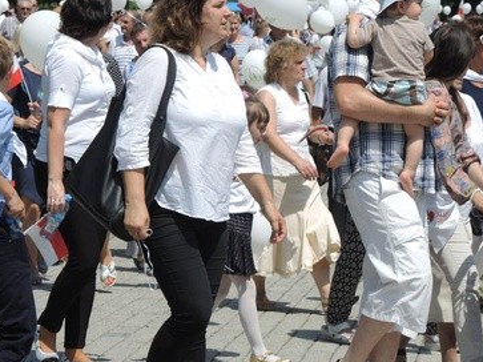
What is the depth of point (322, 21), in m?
18.14
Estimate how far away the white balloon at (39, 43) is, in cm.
960.2
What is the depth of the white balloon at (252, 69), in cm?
1179.7
